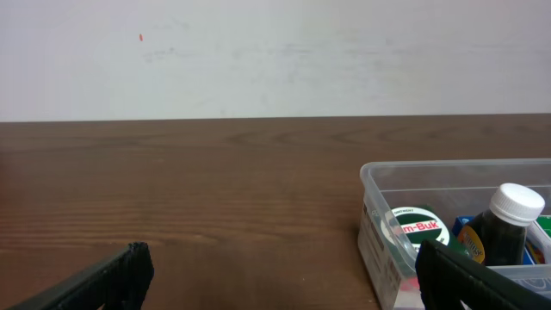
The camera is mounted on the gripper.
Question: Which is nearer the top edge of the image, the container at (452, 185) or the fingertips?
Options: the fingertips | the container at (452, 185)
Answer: the container at (452, 185)

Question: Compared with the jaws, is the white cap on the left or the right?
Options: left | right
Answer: right

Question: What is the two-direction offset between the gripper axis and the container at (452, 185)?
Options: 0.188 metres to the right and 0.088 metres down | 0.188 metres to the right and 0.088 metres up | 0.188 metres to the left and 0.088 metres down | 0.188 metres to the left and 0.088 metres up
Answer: 0.188 metres to the right and 0.088 metres down

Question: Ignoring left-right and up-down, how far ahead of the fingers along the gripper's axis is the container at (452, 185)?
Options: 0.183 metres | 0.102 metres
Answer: 0.183 metres

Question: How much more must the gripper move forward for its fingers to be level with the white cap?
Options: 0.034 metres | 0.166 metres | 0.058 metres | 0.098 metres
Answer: 0.098 metres

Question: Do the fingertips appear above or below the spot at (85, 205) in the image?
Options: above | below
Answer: below

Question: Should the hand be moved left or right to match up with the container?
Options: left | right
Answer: right

